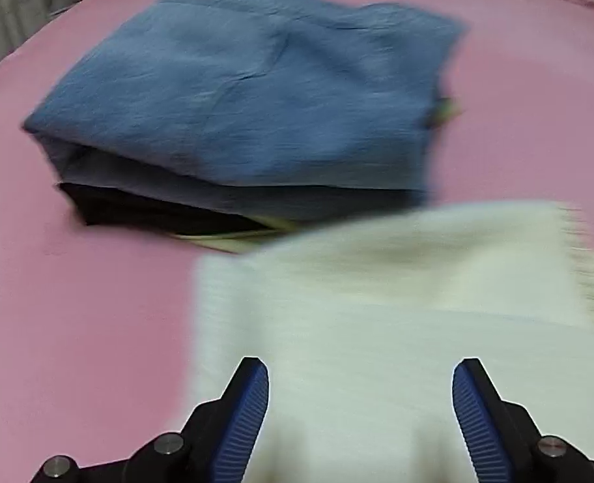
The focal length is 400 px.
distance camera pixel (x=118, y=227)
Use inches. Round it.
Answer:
It's roughly 11 inches from the lens.
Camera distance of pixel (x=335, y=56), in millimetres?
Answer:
Pixel (x=335, y=56) sits about 288 millimetres away.
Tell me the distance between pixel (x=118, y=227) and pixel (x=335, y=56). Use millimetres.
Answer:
My estimate is 210 millimetres.
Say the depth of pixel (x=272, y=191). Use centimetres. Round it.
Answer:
Looks like 24 centimetres.
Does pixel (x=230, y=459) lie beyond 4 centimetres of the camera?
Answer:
yes
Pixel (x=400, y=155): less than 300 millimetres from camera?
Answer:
yes
